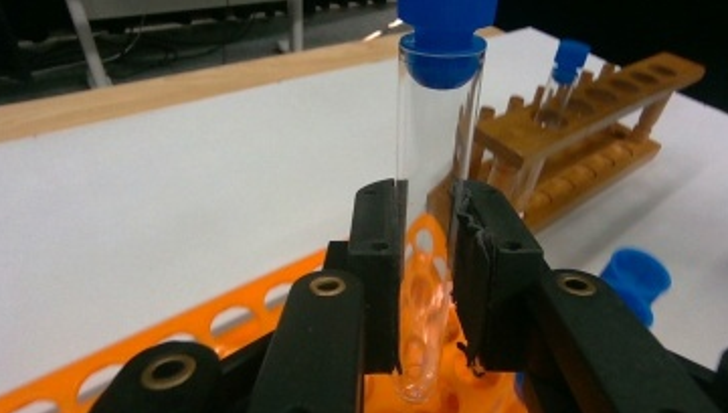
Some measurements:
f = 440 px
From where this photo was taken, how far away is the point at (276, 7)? around 89.4 in
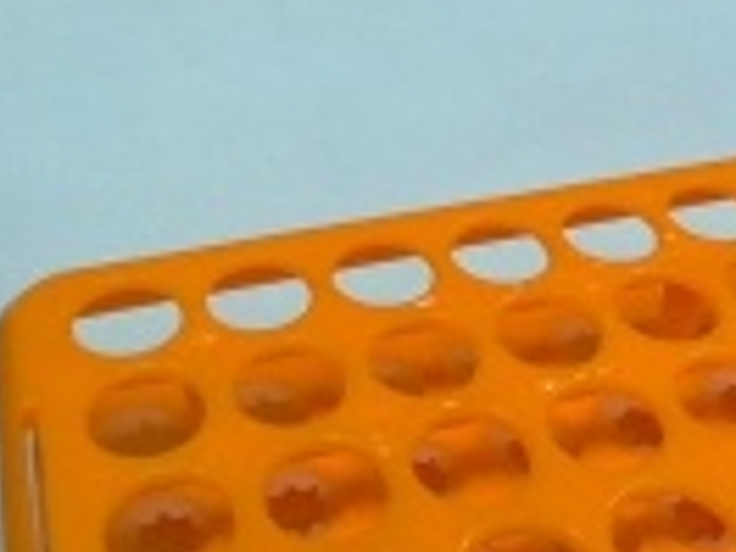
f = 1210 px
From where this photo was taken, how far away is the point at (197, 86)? around 14.3 in
